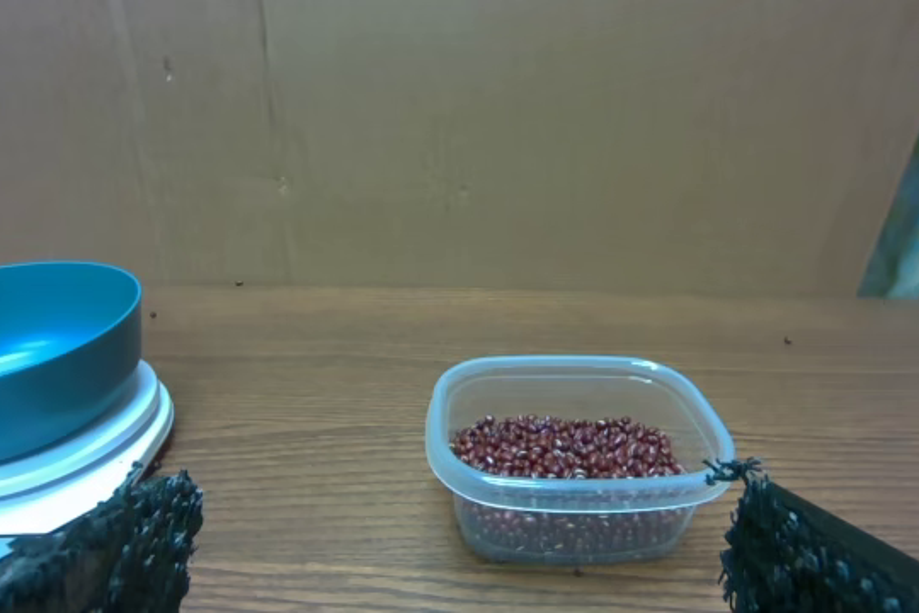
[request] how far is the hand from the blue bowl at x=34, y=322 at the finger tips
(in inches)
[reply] 17 in
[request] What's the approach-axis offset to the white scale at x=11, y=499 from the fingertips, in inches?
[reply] 6 in
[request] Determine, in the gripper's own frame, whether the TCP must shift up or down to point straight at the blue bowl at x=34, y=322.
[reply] Down
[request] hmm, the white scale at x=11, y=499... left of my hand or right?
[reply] Left
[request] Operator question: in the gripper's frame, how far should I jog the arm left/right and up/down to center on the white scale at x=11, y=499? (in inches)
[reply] 10 in to the left / 6 in down
